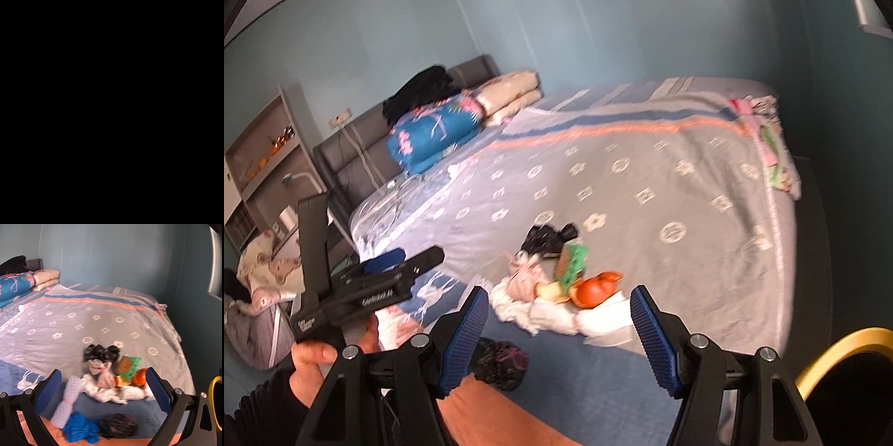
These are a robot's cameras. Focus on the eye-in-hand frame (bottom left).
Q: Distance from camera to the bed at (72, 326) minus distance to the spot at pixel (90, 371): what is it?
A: It's 19.0 cm farther away.
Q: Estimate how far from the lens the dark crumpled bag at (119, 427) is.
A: The depth is 14.5 cm.
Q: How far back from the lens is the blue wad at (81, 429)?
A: Estimated at 14.6 cm.
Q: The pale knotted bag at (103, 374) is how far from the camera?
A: Somewhere near 27.1 cm.
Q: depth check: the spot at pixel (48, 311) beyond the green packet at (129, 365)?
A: Yes.
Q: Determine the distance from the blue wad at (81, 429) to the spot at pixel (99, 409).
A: Best guess: 8.0 cm.
